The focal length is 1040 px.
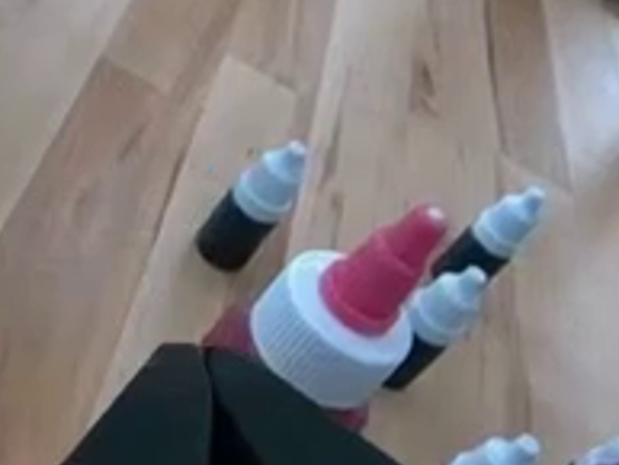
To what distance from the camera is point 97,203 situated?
1.052 feet

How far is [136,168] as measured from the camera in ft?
1.126

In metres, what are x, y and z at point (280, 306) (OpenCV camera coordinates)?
(-0.006, 0.013, 0.186)

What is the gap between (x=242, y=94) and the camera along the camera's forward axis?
411 mm

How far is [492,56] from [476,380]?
0.253 meters

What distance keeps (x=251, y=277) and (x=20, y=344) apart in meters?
0.092

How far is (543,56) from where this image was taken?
1.987 feet

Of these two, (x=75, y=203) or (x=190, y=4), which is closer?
(x=75, y=203)

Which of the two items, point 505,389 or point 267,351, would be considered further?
point 505,389

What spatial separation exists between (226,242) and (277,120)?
0.321ft

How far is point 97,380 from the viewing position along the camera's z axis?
271mm

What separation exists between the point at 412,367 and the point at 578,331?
11.0 centimetres

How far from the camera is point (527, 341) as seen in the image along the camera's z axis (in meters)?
0.397

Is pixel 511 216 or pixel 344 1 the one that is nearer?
pixel 511 216

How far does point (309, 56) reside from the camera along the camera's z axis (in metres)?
0.462

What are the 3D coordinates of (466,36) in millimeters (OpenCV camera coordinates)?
(80, -103, 570)

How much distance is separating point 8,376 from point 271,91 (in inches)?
8.00

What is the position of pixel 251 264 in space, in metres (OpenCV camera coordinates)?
(-0.020, 0.010, 0.340)

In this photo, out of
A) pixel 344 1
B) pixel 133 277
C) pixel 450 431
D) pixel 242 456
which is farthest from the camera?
pixel 344 1

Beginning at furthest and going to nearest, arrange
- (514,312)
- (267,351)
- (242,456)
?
(514,312) → (267,351) → (242,456)

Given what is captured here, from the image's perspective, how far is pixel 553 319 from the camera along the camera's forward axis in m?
0.417

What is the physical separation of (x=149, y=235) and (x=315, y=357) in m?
0.150

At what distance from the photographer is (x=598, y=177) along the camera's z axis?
53.1 cm
